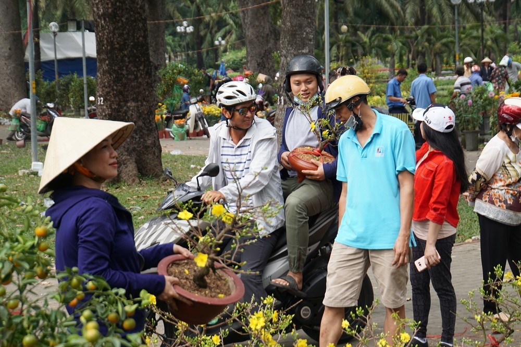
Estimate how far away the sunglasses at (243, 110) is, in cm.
765.2
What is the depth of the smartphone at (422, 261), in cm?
845.0
